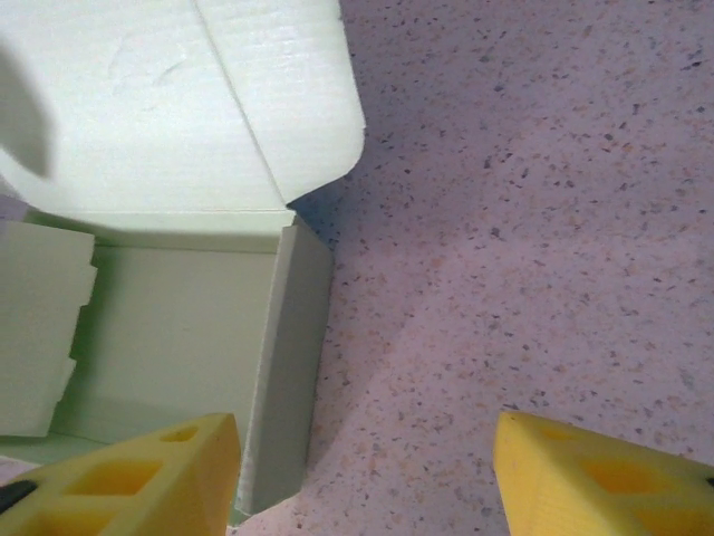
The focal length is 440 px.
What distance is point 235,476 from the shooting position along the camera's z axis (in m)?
0.094

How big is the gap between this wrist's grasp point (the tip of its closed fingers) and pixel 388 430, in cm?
8.6

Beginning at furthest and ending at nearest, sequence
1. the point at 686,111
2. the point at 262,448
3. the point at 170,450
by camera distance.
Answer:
the point at 686,111 → the point at 262,448 → the point at 170,450

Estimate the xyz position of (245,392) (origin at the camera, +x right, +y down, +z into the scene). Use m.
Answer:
(-0.050, 0.054, 0.195)

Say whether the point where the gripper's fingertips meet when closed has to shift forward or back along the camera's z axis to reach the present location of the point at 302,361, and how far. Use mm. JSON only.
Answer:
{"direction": "forward", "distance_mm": 79}

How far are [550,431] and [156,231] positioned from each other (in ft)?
0.626

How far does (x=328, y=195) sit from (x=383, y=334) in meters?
0.071

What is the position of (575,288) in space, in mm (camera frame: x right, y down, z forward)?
(82, 6, 165)

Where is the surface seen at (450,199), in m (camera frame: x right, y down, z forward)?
(0.039, -0.032, 0.189)

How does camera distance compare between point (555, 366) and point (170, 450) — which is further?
point (555, 366)

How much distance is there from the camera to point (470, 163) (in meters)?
0.190

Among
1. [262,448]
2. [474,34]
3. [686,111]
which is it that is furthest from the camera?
[474,34]

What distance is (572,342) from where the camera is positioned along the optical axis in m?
0.161

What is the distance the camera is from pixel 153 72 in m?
0.131

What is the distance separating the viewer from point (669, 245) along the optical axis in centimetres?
15.9

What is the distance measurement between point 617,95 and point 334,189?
0.415 ft

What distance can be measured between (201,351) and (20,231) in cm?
10.2

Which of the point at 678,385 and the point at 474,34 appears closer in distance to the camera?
the point at 678,385

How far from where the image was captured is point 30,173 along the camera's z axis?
18.5 centimetres

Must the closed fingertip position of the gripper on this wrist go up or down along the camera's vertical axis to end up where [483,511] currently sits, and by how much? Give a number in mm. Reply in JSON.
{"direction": "down", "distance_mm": 52}

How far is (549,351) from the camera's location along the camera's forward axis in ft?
0.534

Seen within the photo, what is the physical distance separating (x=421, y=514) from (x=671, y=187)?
0.155 m

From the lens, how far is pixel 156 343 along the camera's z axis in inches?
8.48

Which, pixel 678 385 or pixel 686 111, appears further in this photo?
pixel 686 111

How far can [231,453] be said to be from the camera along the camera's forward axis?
91 mm

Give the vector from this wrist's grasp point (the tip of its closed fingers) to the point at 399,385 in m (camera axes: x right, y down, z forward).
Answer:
(0.015, 0.011, 0.083)

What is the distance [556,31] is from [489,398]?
0.162 m
